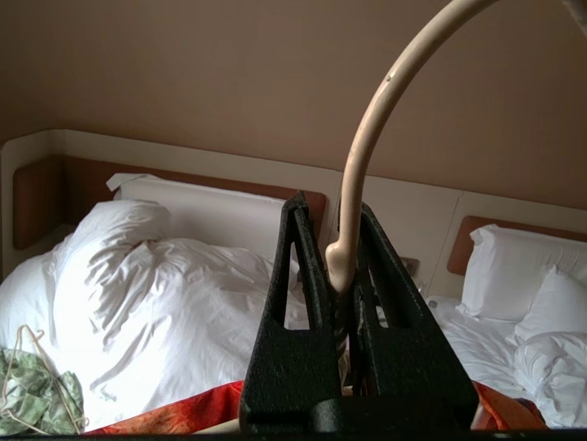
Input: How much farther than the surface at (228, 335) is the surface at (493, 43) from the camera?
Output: 479 mm
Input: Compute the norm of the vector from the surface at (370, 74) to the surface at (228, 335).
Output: 1077 mm
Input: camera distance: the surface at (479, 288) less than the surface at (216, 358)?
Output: Nope
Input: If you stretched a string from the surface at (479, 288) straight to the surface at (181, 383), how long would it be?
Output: 1382 mm
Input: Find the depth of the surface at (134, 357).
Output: 939 mm
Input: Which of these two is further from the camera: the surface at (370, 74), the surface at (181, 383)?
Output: The surface at (370, 74)
